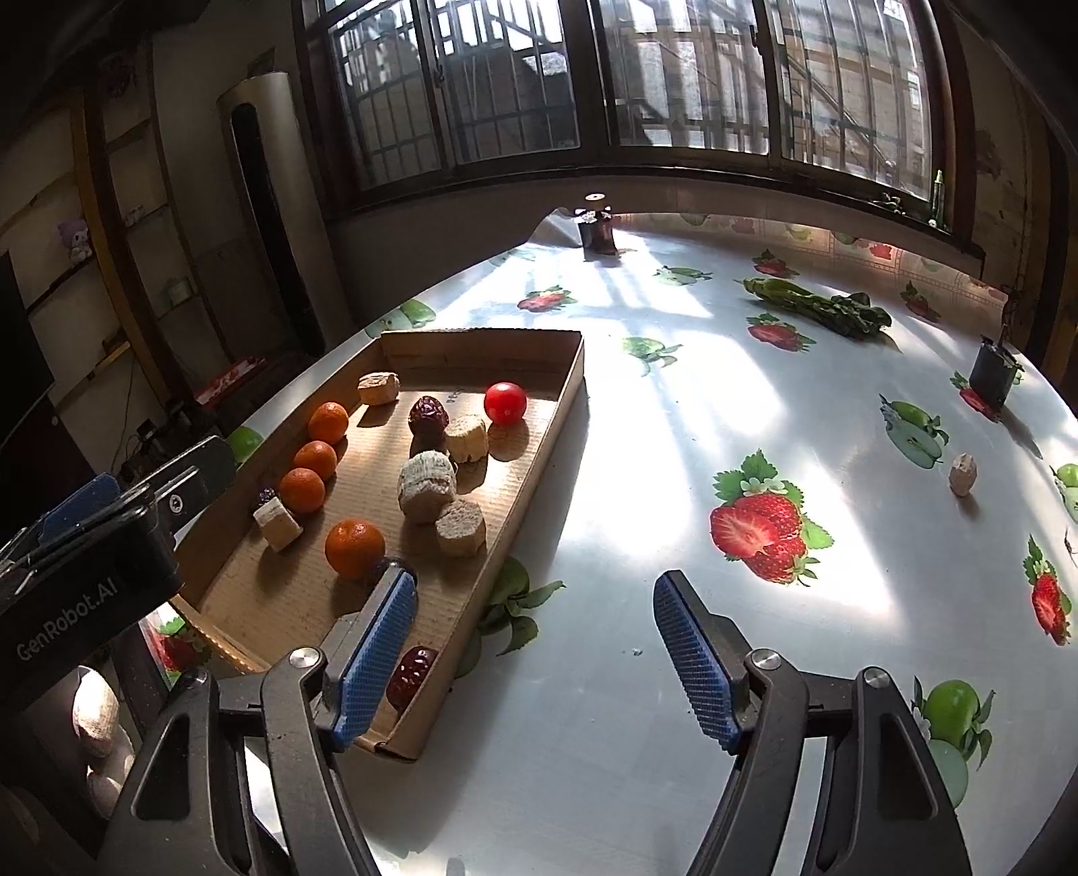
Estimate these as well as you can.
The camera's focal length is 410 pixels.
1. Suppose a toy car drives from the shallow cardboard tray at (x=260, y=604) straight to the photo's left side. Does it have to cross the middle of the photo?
no
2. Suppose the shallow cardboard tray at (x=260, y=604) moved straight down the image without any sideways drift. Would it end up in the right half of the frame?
no
